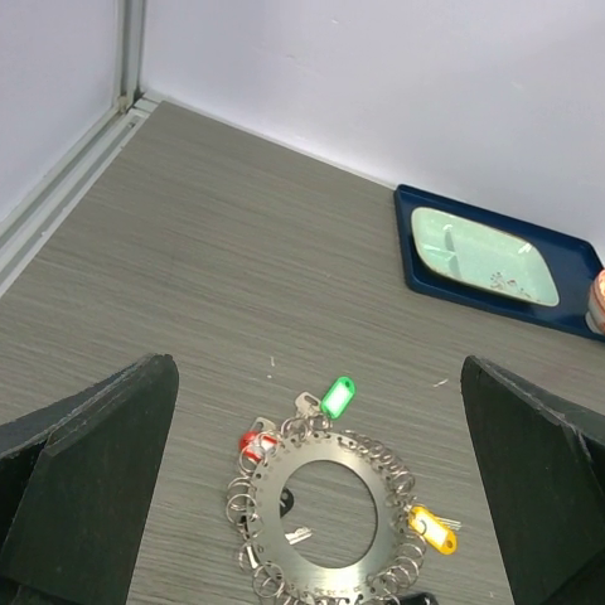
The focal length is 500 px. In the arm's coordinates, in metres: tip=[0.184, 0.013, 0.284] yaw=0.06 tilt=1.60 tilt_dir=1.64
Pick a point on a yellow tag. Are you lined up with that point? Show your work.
Yellow tag: pixel (425, 523)
Where the gripper would land, going straight down: (194, 578)
Offset right in the image ≈ 0.185 m
Offset up in the image ≈ 0.053 m
Image right, in the arm's axes = (cos(yaw), sin(yaw)) = (cos(0.06), sin(0.06)) = (0.998, 0.060)
Image up, in the arm's axes = (-sin(yaw), cos(yaw)) = (-0.060, 0.998)
Move = offset right * image right + offset up * image up = 0.185 * (0.998, 0.060) + 0.053 * (-0.060, 0.998) = (0.181, 0.064) m
New position = tip + move = (0.184, 0.013) + (0.181, 0.064) = (0.365, 0.077) m
Length of the move = sqrt(0.181^2 + 0.064^2) = 0.192 m
Lined up (within 0.02 m)? 0.192 >= 0.02, so no
